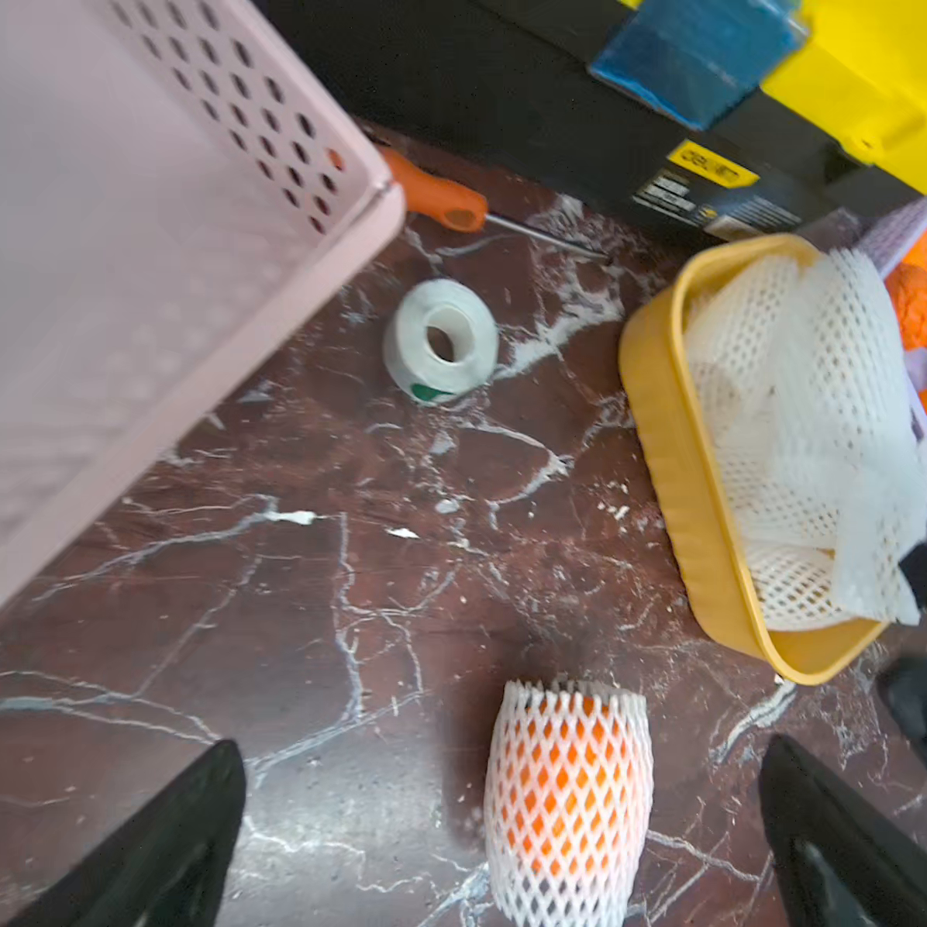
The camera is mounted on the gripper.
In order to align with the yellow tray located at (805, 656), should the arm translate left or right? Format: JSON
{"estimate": "right"}

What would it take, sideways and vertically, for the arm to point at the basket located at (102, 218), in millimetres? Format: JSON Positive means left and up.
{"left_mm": 169, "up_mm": 76}

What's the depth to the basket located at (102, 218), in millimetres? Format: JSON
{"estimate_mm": 221}

